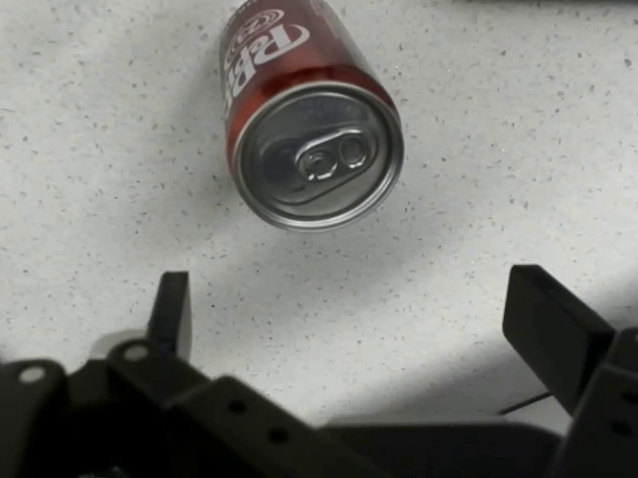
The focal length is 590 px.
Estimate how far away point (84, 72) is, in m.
0.27
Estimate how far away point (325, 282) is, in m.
0.35
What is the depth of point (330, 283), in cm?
35.3
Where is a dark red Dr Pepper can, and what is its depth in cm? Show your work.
Position in the image: (313, 122)
Edge pixels: (226, 115), (392, 102)
Span in the image = √((392 − 226)² + (115 − 102)²) = 167 px
Actual span ≈ 5.1 cm
Depth = focal length × actual span / span in the image = 590 × 5.1 / 167 = 18.0 cm
